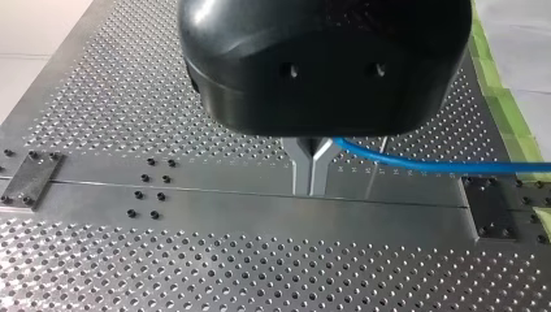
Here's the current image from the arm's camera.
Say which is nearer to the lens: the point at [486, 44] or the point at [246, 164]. the point at [246, 164]
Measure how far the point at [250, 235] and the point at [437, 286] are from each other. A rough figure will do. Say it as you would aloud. two hundred thirty-one millimetres
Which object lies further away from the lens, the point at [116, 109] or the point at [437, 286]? the point at [116, 109]
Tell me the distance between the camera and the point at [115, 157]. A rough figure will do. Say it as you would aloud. five hundred eighty-three millimetres
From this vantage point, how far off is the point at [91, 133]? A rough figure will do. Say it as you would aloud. six hundred fourteen millimetres
